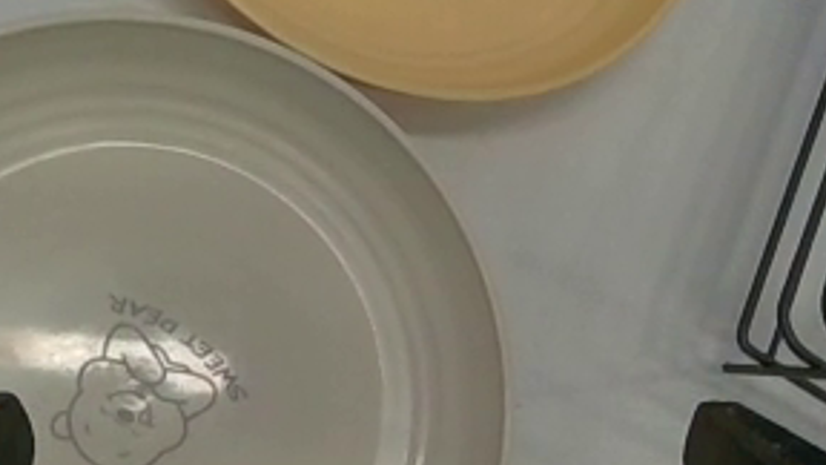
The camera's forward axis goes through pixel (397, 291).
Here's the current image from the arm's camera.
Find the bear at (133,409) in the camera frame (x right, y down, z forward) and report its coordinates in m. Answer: [-0.071, 0.032, 0.298]
